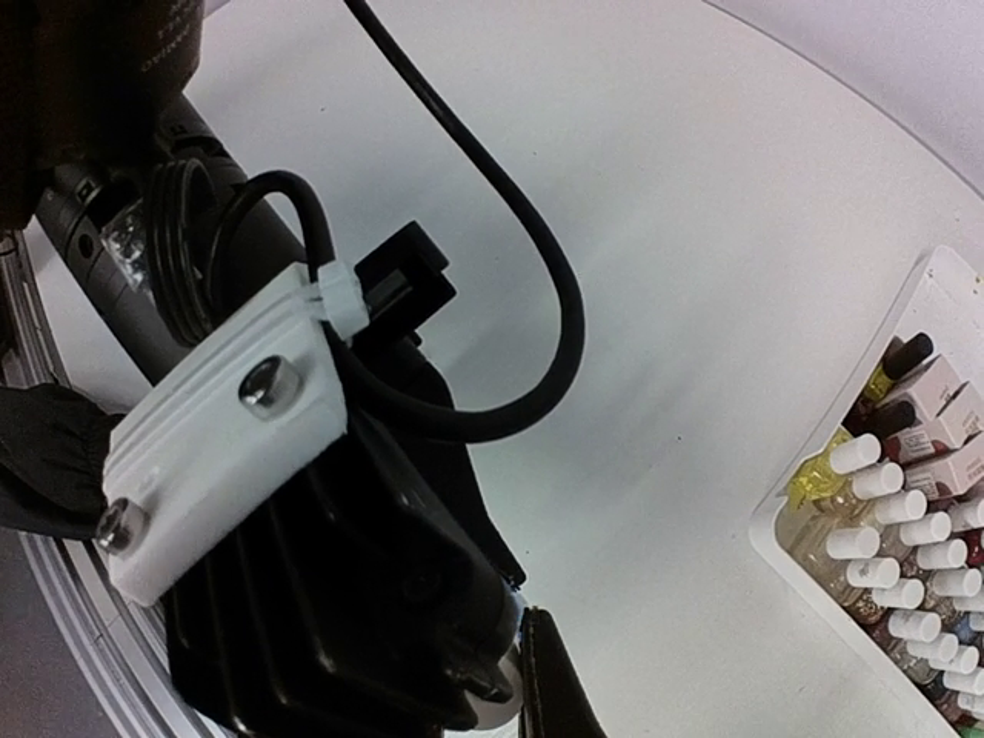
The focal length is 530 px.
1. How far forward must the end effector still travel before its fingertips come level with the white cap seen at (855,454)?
4.5in in the pointing direction.
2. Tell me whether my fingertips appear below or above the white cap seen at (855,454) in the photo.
The fingertips appear below the white cap seen at (855,454) in the photo.
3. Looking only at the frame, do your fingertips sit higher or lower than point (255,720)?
In the frame, the fingertips appear higher than point (255,720).
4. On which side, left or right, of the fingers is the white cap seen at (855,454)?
Right!
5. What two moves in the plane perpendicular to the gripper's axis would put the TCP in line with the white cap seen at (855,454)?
Shift 7.5in to the right and 1.8in down.
